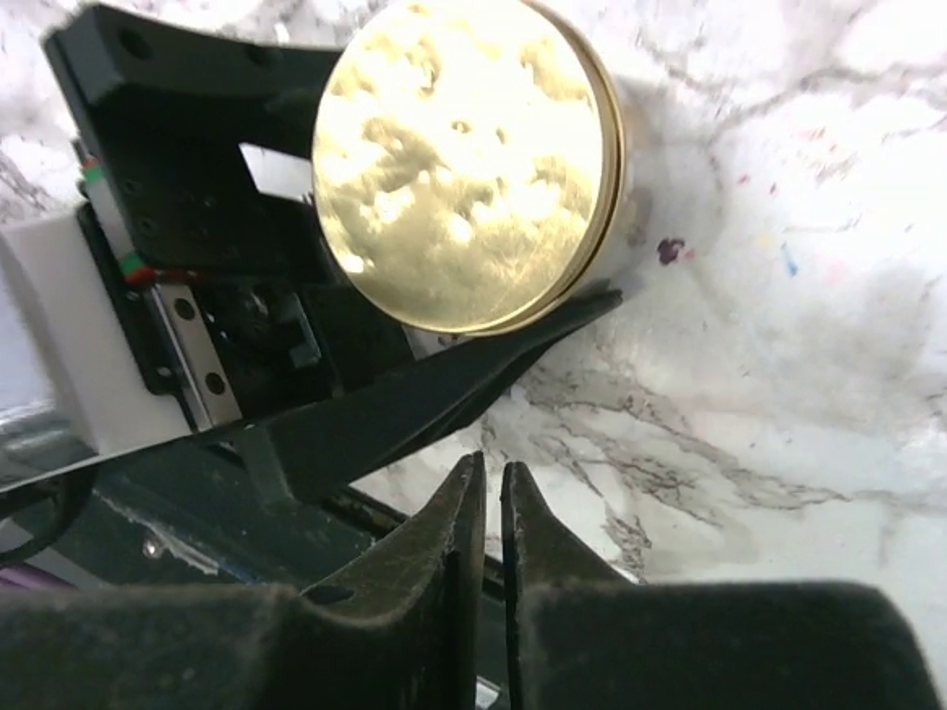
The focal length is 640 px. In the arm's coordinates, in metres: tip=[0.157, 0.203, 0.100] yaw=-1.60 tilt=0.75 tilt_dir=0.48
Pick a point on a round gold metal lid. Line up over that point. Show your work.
Round gold metal lid: pixel (458, 141)
Where the gripper would land: (606, 394)
Gap right in the picture ≈ -0.018 m
Gap up in the picture ≈ 0.077 m
Picture right, in the arm's axes = (cos(yaw), sin(yaw)) = (cos(-1.60), sin(-1.60)) = (-0.029, -1.000)
Picture up, in the arm's axes = (-sin(yaw), cos(yaw)) = (1.000, -0.029)
Move = gap right * picture right + gap up * picture up = -0.018 * (-0.029, -1.000) + 0.077 * (1.000, -0.029) = (0.078, 0.016) m
Target = tip + move = (0.157, 0.203) + (0.078, 0.016) = (0.235, 0.219) m
Distance to move = sqrt(0.078^2 + 0.016^2) = 0.080 m
Lined up before the move (within 0.02 m)? 0.080 >= 0.02, so no
